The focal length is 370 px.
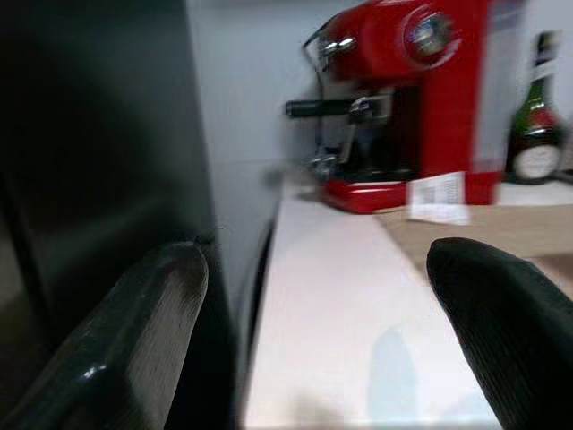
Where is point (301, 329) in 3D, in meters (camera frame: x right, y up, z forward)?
(0.009, -0.087, 0.273)

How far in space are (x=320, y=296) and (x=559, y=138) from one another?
527 mm

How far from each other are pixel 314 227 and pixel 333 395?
279mm

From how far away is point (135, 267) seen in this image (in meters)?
0.08

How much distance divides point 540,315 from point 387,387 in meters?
0.17

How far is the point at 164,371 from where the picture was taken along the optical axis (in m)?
0.07

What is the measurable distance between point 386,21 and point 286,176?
368mm

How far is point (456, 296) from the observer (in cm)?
8.9

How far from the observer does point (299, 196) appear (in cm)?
62.4

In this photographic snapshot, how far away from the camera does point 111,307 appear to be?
2.56 inches

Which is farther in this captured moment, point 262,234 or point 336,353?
point 262,234

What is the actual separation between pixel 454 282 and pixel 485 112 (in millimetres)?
460

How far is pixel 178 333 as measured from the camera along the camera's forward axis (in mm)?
79

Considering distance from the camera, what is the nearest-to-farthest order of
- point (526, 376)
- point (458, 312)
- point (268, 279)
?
point (526, 376) → point (458, 312) → point (268, 279)

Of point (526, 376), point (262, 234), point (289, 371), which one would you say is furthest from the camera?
point (262, 234)

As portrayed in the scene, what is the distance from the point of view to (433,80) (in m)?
0.46

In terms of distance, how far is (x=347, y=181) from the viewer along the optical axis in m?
0.53

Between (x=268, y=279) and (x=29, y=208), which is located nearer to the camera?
(x=29, y=208)

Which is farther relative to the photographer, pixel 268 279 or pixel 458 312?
pixel 268 279

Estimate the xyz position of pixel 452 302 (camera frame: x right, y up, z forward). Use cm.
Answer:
(4.0, -2.2, 9.0)

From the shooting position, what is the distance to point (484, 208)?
0.50 metres

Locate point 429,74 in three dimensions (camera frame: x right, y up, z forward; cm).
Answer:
(17.7, 17.6, 46.2)
